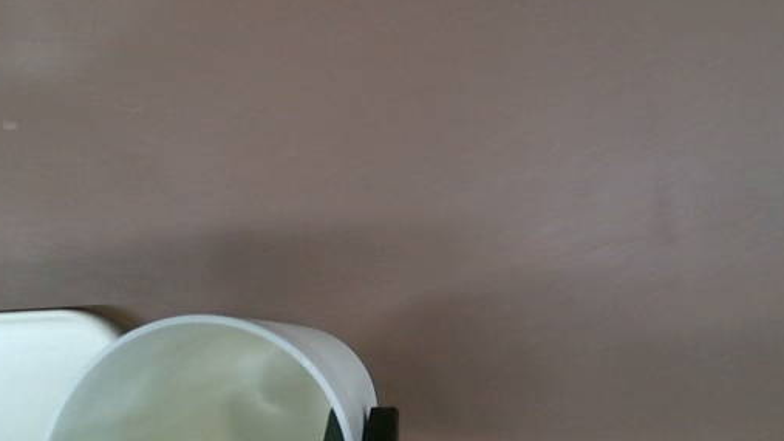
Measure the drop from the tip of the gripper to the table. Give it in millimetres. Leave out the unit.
107
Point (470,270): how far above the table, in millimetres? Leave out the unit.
0
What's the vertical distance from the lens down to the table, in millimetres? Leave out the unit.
272
